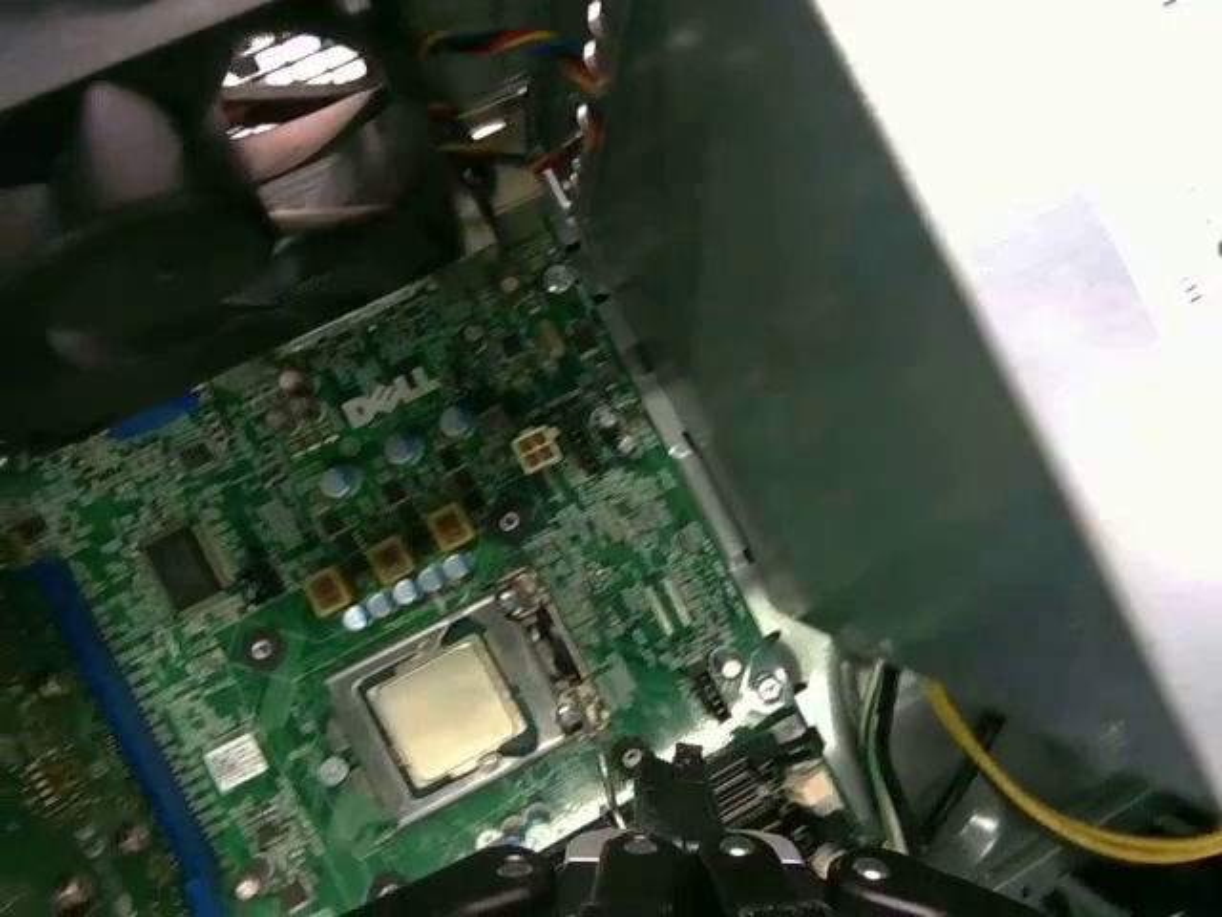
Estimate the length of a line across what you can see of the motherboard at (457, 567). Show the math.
True span ≈ 16.3 cm
Endpoints: (119, 736), (673, 460)
Apparent span = √((673 − 119)² + (736 − 460)²) = 619 px
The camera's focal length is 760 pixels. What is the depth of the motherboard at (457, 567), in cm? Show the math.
Distance from the camera = focal length × true span ÷ apparent span = 760 × 16.3 ÷ 619 = 20.0 cm
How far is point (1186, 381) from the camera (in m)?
0.08
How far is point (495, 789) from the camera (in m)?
0.21
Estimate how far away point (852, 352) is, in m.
0.11
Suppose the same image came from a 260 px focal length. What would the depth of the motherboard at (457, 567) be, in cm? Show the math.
Distance from the camera = focal length × true span ÷ apparent span = 260 × 16.3 ÷ 619 = 6.8 cm
